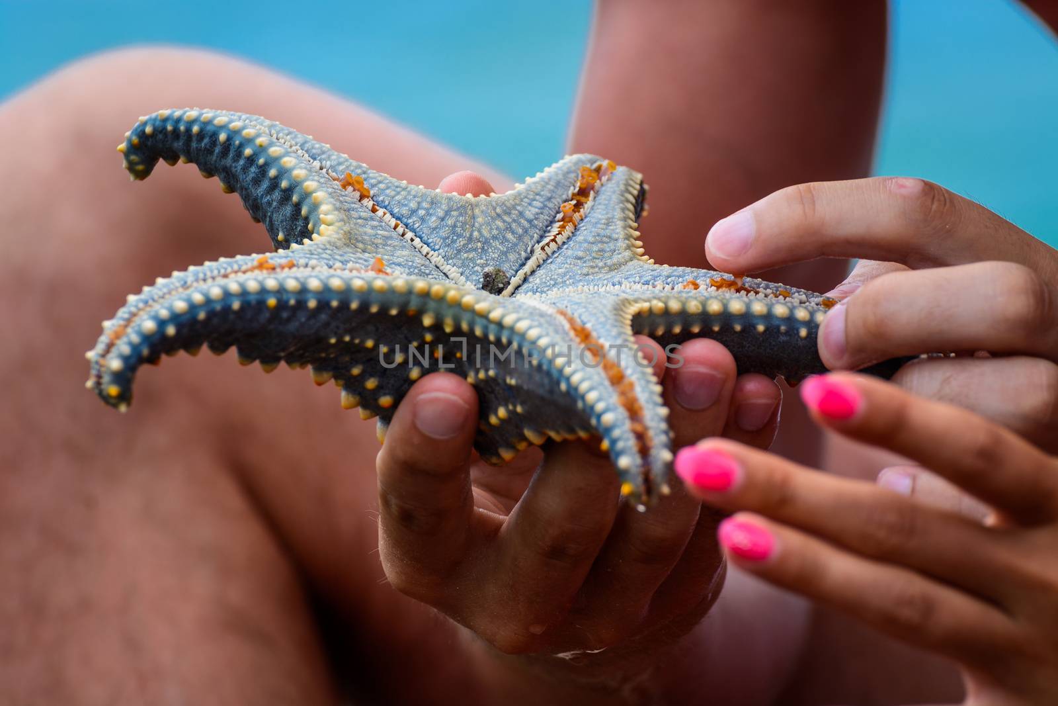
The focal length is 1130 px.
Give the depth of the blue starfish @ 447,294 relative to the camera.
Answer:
230 millimeters
